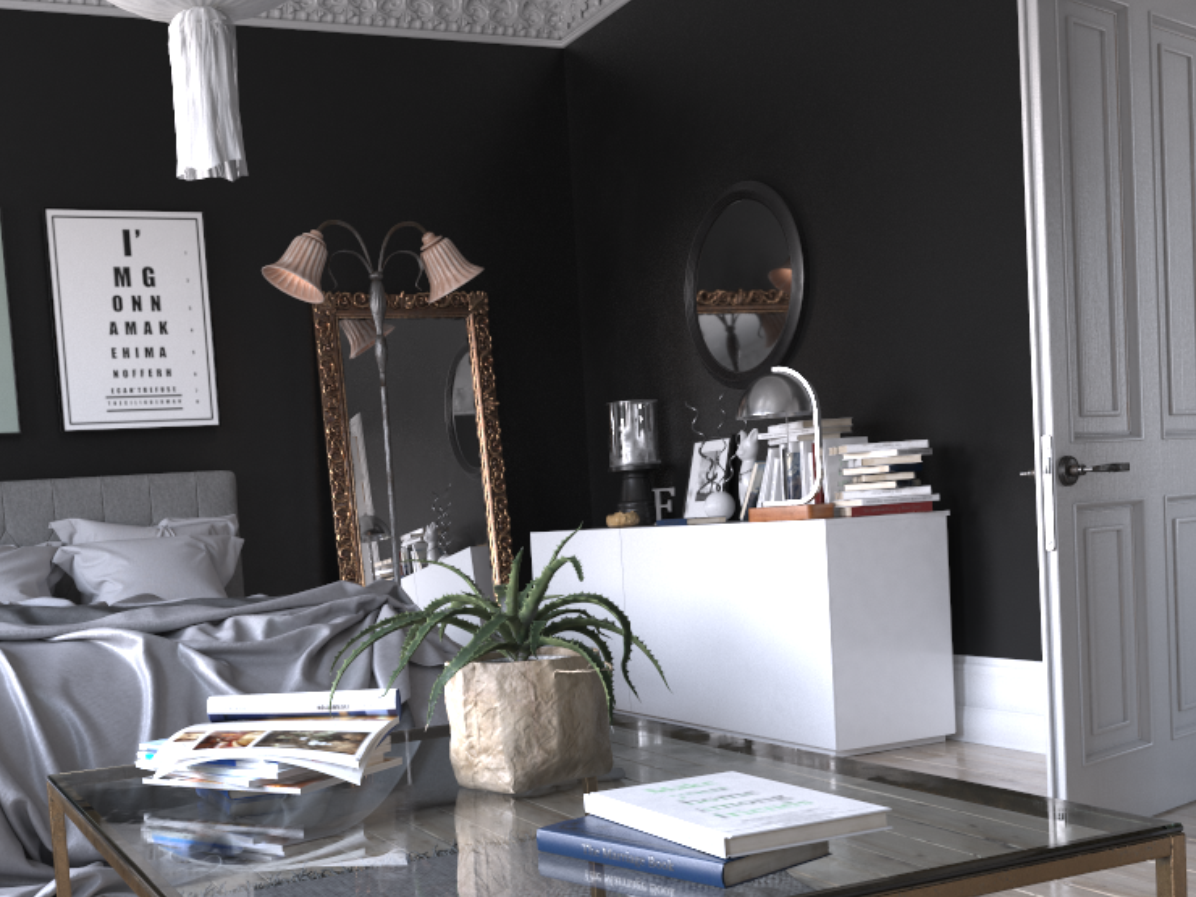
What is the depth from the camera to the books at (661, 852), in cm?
166.3
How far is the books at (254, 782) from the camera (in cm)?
224.9
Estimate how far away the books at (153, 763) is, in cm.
227.0
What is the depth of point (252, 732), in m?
2.171
